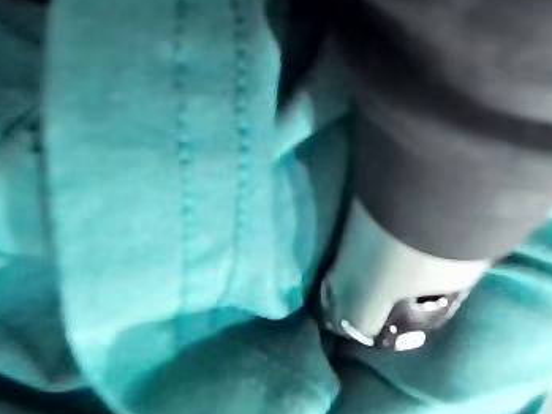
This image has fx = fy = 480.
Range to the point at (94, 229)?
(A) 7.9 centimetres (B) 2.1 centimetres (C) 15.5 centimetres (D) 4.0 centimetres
A

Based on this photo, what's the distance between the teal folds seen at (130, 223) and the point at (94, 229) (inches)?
0.2 inches

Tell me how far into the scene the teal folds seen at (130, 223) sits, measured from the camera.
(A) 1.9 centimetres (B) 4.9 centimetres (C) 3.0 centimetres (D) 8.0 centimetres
D

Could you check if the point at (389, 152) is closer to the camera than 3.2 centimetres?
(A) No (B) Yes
A

